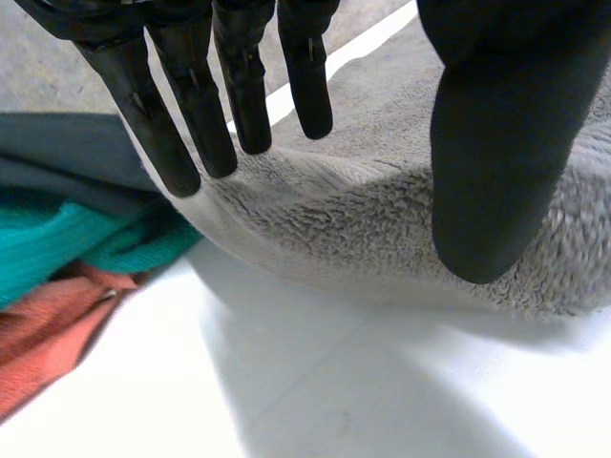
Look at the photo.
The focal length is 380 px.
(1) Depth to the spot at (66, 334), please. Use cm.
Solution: 22.9 cm
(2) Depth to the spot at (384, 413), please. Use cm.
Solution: 12.2 cm
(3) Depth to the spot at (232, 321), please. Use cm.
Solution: 19.4 cm
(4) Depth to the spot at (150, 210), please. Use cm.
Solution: 25.7 cm
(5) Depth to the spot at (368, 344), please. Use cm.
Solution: 14.5 cm
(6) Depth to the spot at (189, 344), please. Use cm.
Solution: 19.5 cm
